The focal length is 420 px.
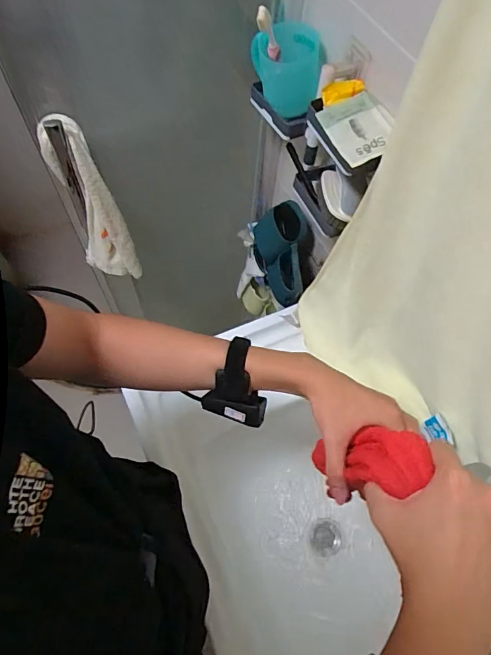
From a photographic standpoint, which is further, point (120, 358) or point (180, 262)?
point (180, 262)

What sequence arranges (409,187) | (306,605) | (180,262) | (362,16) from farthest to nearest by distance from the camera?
1. (180,262)
2. (306,605)
3. (362,16)
4. (409,187)

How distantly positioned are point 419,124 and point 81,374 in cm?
45.3

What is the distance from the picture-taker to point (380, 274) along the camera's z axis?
65.0cm

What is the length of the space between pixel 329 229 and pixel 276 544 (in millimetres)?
574

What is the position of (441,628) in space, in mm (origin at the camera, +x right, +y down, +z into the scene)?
(118, 181, 253)

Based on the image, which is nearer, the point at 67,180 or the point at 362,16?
the point at 362,16

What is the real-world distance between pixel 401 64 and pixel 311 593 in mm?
843

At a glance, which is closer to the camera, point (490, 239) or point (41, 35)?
point (490, 239)

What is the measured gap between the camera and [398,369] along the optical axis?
687 millimetres

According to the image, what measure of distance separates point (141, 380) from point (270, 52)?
0.50 metres

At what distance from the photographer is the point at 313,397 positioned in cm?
41.1

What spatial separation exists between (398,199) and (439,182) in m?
0.07

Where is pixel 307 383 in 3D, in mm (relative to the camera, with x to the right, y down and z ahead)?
(61, 55, 414)

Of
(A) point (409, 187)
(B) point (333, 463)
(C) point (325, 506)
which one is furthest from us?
(C) point (325, 506)

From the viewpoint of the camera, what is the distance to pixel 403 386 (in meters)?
0.68

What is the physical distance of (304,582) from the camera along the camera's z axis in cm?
74.5

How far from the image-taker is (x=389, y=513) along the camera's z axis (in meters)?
0.31

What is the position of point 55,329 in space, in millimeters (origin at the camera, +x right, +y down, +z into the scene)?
(-181, 2, 402)

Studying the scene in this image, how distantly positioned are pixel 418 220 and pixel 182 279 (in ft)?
3.07

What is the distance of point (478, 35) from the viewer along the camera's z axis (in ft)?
1.20

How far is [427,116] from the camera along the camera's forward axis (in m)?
0.45

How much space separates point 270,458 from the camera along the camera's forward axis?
82.9 centimetres
